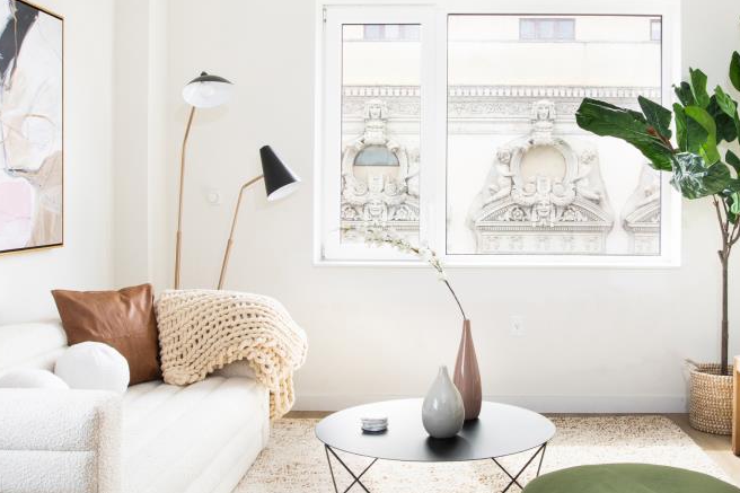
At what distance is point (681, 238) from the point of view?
4.29 meters

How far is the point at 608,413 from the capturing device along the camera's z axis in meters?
4.35

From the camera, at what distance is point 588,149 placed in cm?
444

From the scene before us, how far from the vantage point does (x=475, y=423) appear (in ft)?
9.30

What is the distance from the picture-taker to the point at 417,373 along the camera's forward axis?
4.43 meters

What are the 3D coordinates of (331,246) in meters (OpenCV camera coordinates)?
(-0.19, -0.01, 4.57)

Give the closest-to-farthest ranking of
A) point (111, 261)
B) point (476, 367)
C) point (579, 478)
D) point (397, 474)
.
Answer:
point (579, 478) < point (476, 367) < point (397, 474) < point (111, 261)

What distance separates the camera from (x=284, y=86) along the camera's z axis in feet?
14.5

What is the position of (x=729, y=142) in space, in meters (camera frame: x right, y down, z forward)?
(1.74, -0.50, 3.97)

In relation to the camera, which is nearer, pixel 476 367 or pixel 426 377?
pixel 476 367

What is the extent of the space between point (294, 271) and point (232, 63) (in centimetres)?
112

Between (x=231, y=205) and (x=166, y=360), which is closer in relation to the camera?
(x=166, y=360)

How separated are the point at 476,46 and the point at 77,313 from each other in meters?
2.37

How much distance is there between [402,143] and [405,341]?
1.04 meters

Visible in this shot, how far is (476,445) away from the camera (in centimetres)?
259

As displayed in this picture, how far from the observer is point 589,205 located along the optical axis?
14.6 feet

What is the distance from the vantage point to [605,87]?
4.41 meters

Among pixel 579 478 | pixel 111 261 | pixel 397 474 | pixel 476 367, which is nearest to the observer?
pixel 579 478

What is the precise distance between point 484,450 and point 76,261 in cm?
223

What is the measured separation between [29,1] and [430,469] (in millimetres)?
2457

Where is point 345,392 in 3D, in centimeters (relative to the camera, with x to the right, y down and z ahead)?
(-11, 75, 449)

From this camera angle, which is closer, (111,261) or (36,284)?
(36,284)

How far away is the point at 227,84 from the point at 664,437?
2601mm
